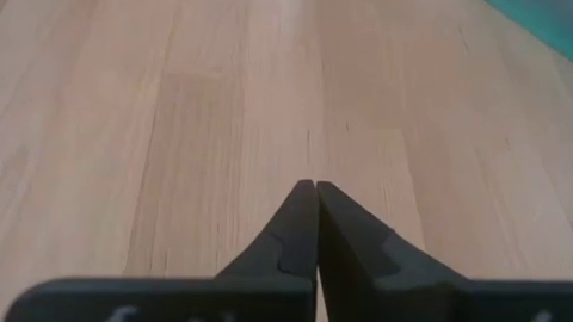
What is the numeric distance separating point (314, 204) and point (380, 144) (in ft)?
0.466

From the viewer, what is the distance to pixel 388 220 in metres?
0.200

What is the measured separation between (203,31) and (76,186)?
12.0cm

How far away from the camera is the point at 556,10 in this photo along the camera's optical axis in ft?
0.950

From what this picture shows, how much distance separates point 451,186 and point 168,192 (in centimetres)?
15.2

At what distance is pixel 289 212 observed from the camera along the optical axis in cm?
8.5

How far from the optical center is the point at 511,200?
22.2 cm

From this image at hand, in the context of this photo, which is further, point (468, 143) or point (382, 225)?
point (468, 143)

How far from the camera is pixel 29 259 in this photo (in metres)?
0.158

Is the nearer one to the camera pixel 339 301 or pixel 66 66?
pixel 339 301

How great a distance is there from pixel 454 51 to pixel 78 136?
250mm

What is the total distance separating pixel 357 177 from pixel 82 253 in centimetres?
13.5

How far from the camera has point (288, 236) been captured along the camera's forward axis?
0.239 feet

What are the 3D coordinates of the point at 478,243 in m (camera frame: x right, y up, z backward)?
(0.099, -0.043, -0.203)

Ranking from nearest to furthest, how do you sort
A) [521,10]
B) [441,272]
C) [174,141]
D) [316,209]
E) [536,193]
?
[441,272]
[316,209]
[174,141]
[536,193]
[521,10]

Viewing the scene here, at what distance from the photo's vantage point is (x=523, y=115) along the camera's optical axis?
259 mm

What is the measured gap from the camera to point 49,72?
20.2 centimetres

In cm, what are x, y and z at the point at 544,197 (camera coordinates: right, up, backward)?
(15.0, -2.1, -22.7)

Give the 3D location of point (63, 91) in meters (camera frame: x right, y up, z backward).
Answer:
(-0.117, 0.037, -0.198)

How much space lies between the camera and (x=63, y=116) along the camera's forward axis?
0.629ft

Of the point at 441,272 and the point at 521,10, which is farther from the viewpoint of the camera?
the point at 521,10

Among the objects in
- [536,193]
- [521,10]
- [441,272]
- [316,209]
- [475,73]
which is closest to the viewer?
[441,272]

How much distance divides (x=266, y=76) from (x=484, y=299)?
207 mm
